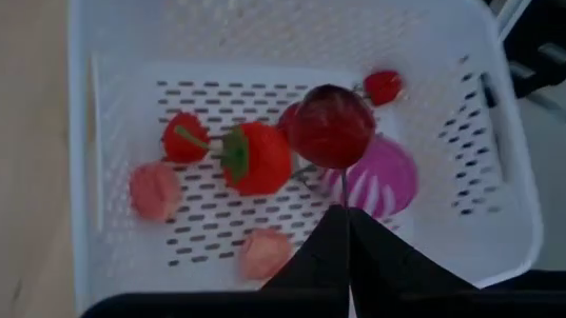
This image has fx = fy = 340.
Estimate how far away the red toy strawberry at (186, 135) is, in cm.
18.4
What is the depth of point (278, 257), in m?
0.186
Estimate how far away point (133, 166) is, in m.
0.180
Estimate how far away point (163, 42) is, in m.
0.178
